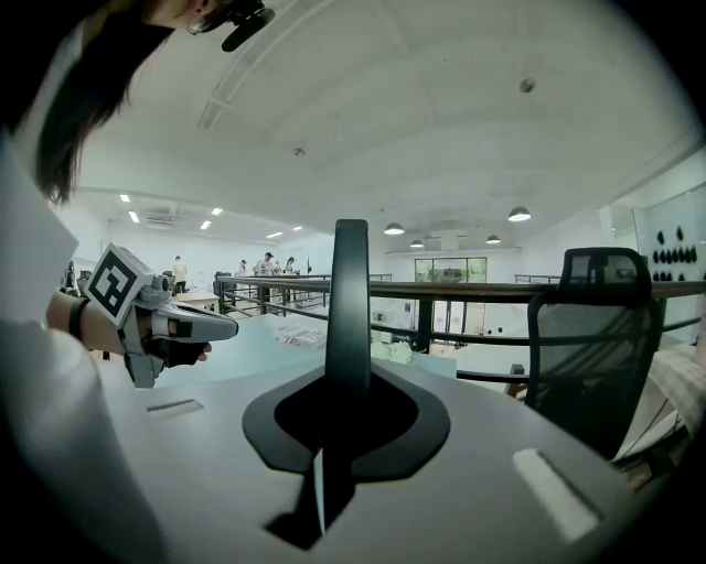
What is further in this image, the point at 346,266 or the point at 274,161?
the point at 274,161

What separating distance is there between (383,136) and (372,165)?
0.712 meters

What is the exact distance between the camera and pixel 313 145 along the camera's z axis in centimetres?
229.0

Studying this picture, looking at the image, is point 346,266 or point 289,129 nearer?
point 346,266

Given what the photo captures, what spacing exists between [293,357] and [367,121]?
3.223m

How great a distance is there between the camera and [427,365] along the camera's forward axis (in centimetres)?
48.4

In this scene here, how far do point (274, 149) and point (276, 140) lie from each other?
0.511 ft

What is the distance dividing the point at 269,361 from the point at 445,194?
5.009m

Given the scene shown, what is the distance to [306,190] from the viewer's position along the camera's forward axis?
3100mm

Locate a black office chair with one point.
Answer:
(596, 332)

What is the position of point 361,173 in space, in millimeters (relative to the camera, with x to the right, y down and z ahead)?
(161, -2161, 3254)

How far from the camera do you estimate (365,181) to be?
351.5 centimetres

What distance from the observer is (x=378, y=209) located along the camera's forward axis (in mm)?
4810

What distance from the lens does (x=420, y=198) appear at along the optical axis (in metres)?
4.219

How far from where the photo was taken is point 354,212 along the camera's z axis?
4.496 m

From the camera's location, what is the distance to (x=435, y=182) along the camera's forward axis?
3.530 m

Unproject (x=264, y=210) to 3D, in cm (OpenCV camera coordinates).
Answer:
(-177.6, -125.7, 296.2)

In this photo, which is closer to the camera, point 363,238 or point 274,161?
point 363,238
